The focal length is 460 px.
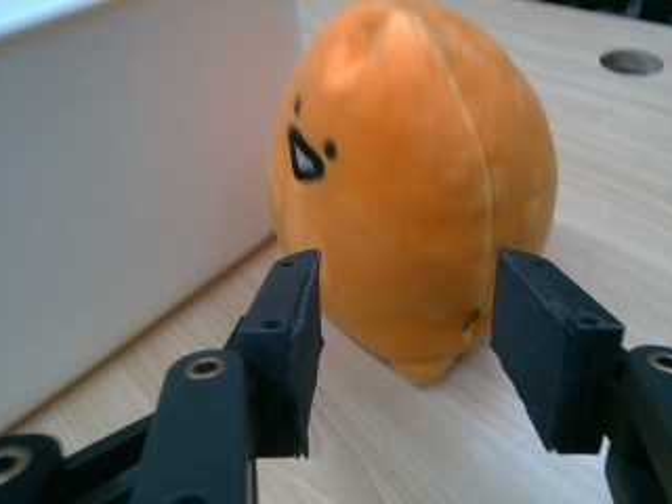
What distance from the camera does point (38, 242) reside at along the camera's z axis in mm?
176

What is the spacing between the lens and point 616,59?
0.390 m

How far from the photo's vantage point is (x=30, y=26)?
0.142 meters

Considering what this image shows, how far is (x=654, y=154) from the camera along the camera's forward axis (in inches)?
11.30

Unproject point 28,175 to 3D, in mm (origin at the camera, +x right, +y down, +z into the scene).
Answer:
(-104, -26, 162)

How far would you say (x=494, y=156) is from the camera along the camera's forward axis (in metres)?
0.135

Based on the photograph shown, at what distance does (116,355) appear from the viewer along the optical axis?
236 mm

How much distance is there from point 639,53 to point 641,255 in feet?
0.833

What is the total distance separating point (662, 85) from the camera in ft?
1.123

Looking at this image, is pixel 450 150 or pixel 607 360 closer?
pixel 607 360

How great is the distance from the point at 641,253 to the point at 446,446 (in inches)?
5.98

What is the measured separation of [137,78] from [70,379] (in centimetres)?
14.1

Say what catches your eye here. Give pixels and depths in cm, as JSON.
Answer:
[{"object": "plush", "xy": [412, 198], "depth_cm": 13.8}]

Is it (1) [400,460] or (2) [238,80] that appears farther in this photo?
(2) [238,80]

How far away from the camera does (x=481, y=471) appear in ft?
0.567

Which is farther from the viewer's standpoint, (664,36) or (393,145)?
(664,36)

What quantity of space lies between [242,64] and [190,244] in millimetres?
88

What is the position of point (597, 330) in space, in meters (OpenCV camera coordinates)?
(0.040, 0.012, 0.067)
